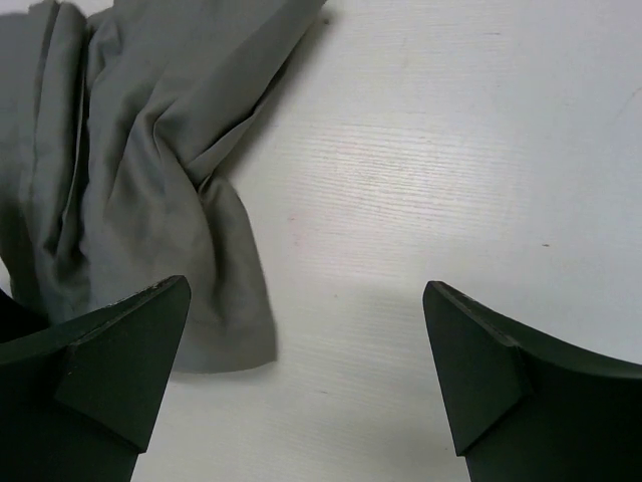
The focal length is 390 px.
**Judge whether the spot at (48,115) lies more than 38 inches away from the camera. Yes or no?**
No

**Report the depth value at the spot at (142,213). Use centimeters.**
Roughly 35.5 centimeters from the viewpoint.

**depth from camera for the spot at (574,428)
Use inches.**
The camera is 2.5 inches from the spot at (574,428).

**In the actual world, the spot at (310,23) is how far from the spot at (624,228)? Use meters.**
Straight line: 0.294 meters.

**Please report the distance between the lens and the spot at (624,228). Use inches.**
Somewhere near 10.8 inches.

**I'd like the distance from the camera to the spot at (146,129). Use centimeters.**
34.2 centimeters.

